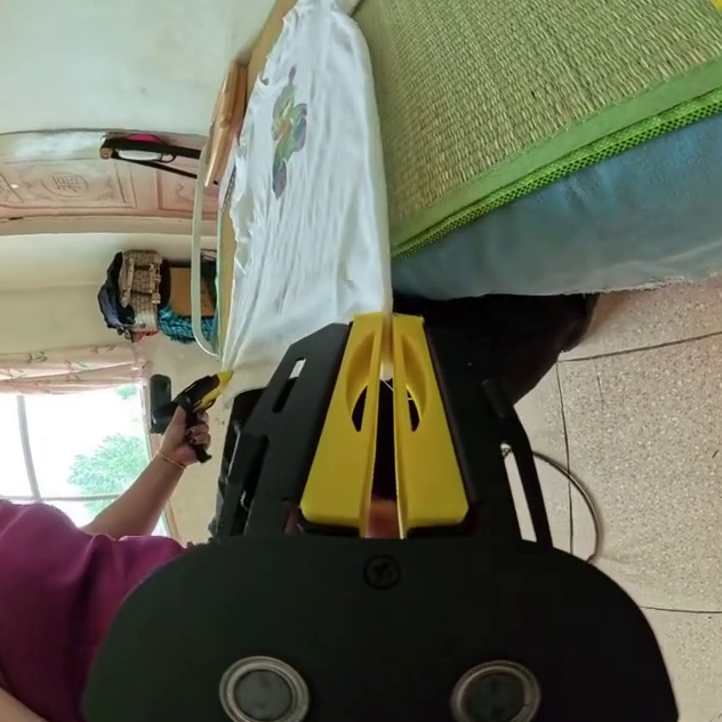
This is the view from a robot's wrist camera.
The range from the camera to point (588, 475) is 55.4 cm.
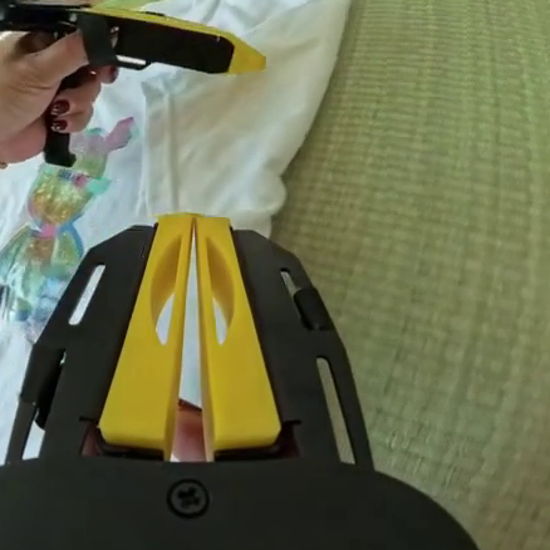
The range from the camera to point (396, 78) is 20.7 cm.
